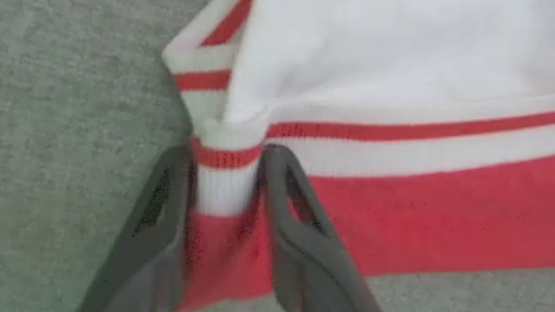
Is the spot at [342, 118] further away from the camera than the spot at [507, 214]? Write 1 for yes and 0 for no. 0
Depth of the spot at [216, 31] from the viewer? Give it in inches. Roughly 3.9 in
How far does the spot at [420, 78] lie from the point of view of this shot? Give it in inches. Roughly 5.0 in
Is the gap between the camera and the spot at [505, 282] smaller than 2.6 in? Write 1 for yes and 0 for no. 0
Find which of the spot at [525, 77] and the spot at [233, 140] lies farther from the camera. The spot at [525, 77]
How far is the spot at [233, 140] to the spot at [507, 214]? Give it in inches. Roughly 3.5 in
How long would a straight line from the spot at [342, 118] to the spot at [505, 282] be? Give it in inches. Roughly 3.0 in
